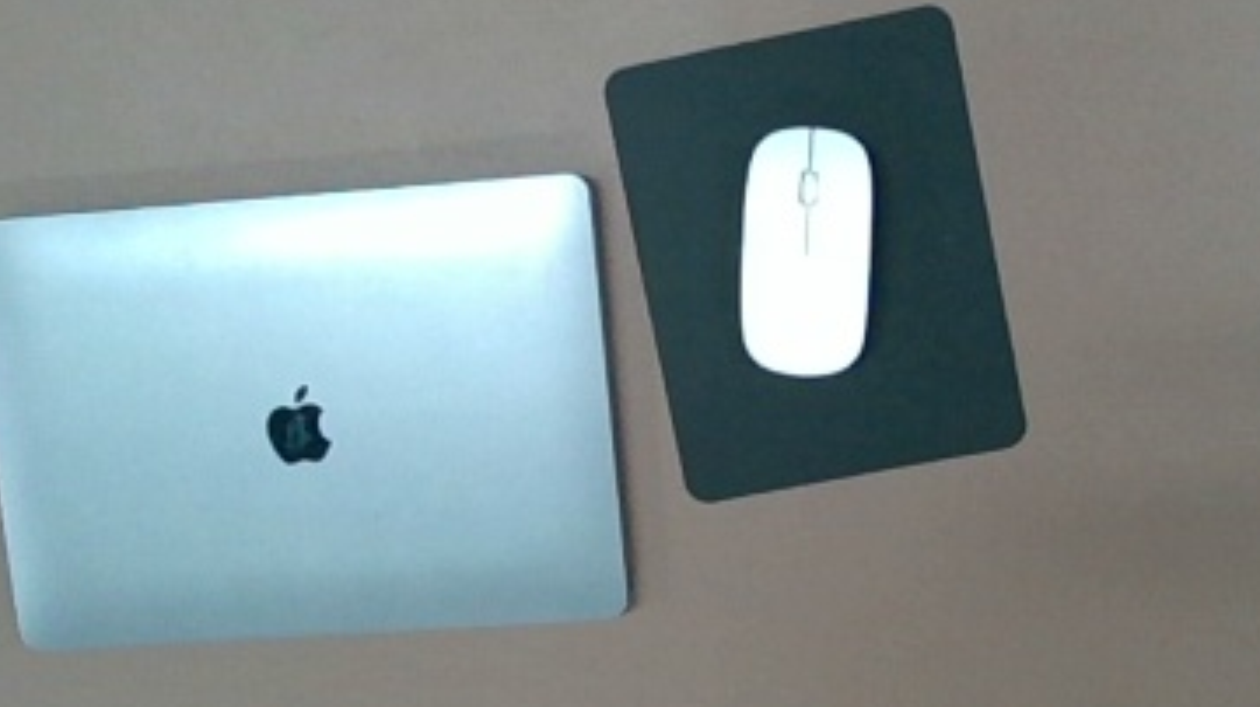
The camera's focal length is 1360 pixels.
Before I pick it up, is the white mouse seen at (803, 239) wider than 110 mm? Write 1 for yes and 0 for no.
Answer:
0
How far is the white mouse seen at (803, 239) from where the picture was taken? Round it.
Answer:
62 cm
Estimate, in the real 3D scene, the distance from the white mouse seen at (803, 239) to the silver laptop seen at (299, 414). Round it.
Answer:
26 cm
